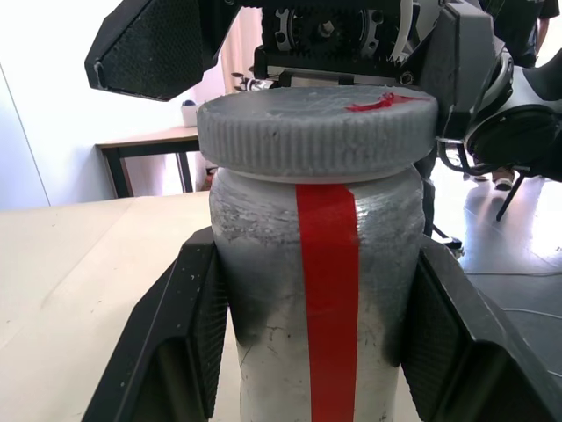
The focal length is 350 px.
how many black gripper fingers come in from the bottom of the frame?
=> Two
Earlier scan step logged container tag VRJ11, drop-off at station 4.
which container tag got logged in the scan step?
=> VRJ11
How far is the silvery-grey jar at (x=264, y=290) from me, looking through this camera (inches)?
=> 2.7
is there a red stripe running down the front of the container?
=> Yes, there is
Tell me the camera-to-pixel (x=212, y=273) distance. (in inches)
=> 2.8
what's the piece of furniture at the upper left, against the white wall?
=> A table with dark legs
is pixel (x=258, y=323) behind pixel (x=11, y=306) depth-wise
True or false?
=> false
